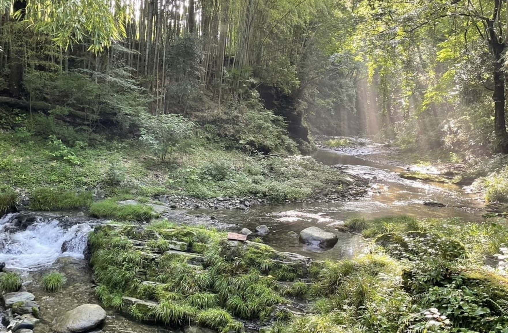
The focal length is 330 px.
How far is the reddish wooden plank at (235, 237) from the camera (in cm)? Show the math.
Opposite edges: (227, 235), (247, 238)
Real size ≈ 36.3 cm
Apparent size = √((247 - 227)² + (238 - 235)²) = 20 px
Depth = focal length × real size / apparent size = 330 × 36.3 / 20 = 598.9 cm
